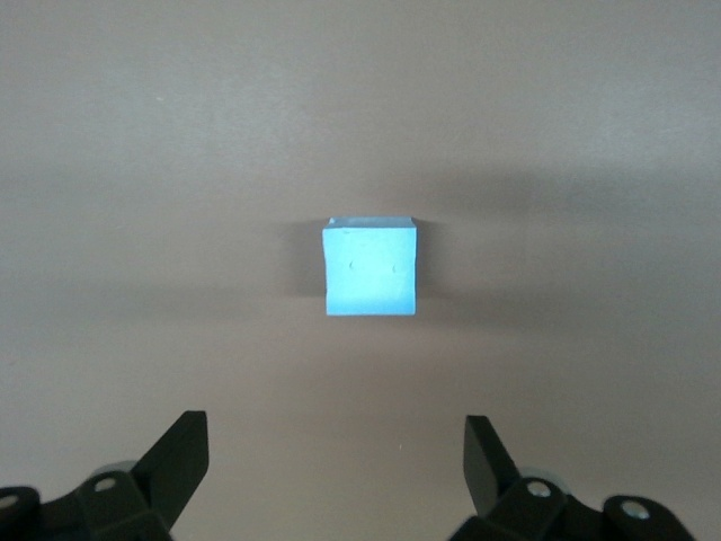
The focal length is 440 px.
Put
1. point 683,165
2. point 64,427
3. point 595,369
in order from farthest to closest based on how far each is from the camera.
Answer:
1. point 64,427
2. point 595,369
3. point 683,165

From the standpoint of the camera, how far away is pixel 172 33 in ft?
1.011

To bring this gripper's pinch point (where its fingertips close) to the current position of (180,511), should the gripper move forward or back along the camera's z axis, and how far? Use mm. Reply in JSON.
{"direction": "back", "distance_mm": 35}

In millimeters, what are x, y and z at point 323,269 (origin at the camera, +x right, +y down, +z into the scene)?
(-32, -4, 350)

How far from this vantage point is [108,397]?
1.269ft

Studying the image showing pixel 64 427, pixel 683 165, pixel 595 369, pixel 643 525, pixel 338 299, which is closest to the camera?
pixel 643 525

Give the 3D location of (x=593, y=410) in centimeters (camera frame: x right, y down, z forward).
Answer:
(19.8, 11.7, 37.4)

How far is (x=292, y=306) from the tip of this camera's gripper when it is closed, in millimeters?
204

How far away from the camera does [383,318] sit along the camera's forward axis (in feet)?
1.178

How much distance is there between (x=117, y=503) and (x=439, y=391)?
1.005 feet

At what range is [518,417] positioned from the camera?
0.378 m

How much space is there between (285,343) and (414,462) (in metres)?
0.160

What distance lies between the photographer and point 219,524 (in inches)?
16.52

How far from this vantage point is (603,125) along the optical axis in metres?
0.315

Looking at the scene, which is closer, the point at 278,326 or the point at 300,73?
the point at 300,73

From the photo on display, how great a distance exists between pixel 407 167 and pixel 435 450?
247 millimetres

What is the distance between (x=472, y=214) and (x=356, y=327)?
12.9cm

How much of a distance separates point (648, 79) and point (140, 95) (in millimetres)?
367

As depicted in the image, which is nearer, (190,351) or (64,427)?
(190,351)

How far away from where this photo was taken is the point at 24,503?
9.6 centimetres

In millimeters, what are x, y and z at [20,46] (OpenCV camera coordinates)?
(-248, -165, 314)

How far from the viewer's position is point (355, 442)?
15.36 inches

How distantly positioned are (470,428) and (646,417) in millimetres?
320

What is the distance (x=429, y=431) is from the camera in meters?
0.385

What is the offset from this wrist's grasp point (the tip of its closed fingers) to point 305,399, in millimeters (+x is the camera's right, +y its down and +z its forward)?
(-40, 46, 216)

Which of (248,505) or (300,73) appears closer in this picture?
(300,73)

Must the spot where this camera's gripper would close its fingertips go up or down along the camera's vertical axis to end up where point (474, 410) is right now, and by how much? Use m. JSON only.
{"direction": "down", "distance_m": 0.055}
